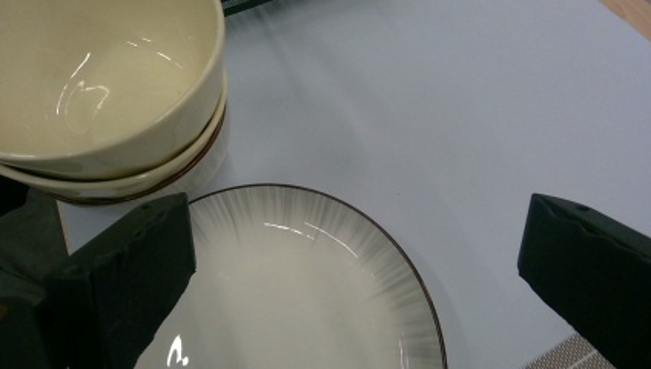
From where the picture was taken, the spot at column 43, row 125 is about 7.4 inches away.
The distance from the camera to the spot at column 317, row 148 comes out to 10.0 inches.
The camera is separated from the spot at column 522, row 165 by 9.9 inches.
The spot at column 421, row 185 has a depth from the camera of 9.5 inches.
